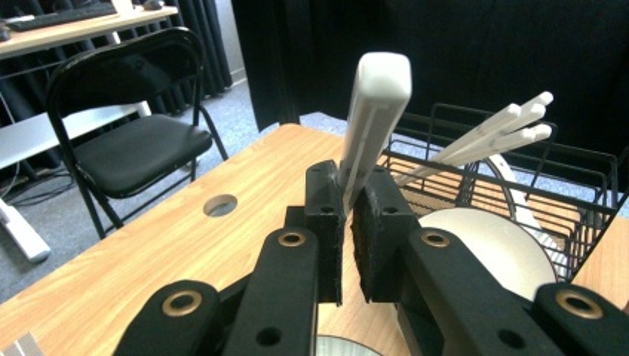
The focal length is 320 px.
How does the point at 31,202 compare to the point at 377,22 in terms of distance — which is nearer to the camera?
the point at 377,22

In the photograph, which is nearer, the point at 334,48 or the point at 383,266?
the point at 383,266

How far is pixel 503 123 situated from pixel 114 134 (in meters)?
1.198

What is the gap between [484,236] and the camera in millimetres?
267

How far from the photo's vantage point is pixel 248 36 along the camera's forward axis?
131.3 cm

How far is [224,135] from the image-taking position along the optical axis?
6.259 feet

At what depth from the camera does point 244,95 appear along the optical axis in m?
2.387

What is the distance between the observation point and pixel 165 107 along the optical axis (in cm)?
211.9

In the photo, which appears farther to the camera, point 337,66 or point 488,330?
point 337,66

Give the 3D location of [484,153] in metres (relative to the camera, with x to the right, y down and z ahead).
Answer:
(0.123, -0.018, 0.231)

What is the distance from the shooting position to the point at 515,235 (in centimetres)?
25.3

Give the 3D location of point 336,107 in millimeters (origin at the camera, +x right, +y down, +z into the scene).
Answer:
(112, -348, 1588)

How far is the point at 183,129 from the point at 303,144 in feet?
2.146

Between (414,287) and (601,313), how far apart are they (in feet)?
0.105

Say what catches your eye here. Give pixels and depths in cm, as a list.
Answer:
- white stick-like utensil (376, 117): 6.1 cm

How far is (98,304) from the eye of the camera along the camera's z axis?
0.348 m

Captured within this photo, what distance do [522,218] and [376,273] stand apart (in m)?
0.293

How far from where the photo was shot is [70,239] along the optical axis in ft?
4.401
